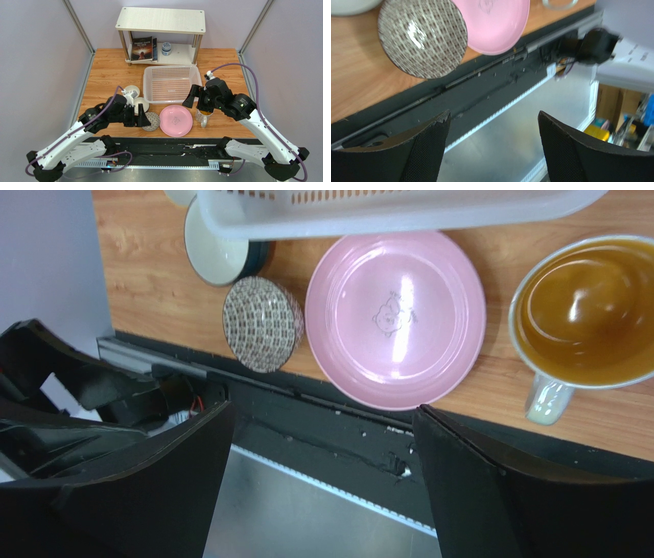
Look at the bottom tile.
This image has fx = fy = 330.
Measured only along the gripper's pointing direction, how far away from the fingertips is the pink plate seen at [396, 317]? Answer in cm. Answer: 20.2 centimeters from the fingertips.
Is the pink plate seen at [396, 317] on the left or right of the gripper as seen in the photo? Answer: Right, that's it.
